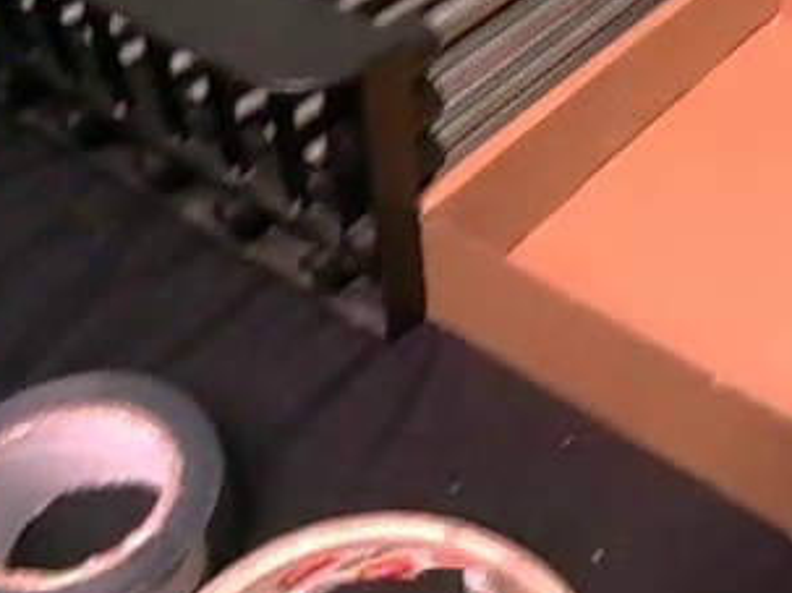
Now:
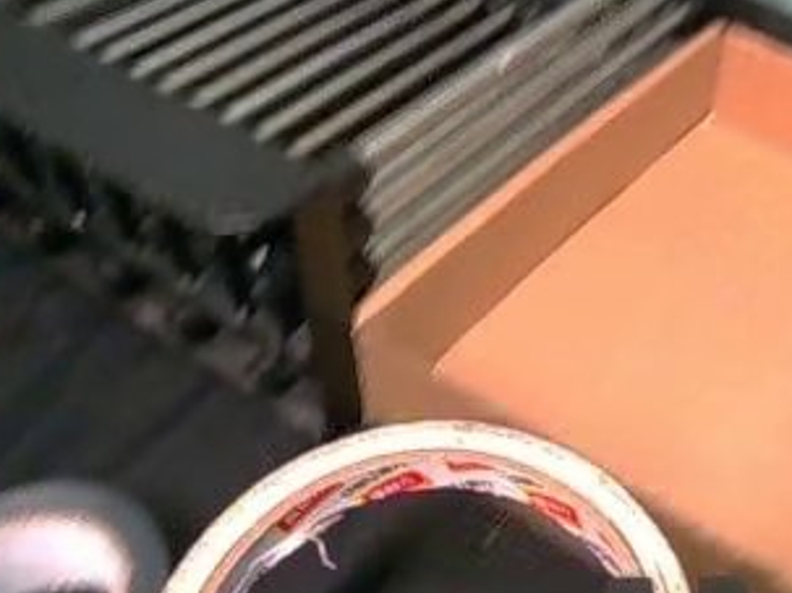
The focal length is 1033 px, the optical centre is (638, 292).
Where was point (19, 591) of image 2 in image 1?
[66, 484]
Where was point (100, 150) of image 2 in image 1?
[148, 6]
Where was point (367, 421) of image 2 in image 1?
[431, 317]
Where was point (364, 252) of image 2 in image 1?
[432, 132]
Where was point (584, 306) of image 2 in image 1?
[653, 206]
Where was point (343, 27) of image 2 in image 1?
out of view
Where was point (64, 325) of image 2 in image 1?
[104, 220]
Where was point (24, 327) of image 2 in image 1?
[63, 222]
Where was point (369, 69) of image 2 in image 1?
out of view
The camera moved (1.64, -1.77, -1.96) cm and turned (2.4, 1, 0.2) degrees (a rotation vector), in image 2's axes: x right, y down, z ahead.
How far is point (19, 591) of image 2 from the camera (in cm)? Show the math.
Match in image 1: (66, 484)
Lens distortion: too large to triangulate
Depth ≈ 24.1 cm
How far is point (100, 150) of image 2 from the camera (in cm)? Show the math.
Match in image 1: (148, 6)
Lens distortion: small
Without the rotation = (148, 6) rotated by (-2.4, -1, -0.2) degrees = (130, 52)
Parallax in y = 52 - 150 = -98 px
Pixels from centre = 52 - 292 = -240 px
Depth = (focal length × move down - pixels from centre × move ahead) / parallax = (1033 × (-1.77) - (-240) × (-1.96)) / (-98) = (-1828.41 - 470.4) / (-98) = -2298.81 / (-98) = 23.5 cm
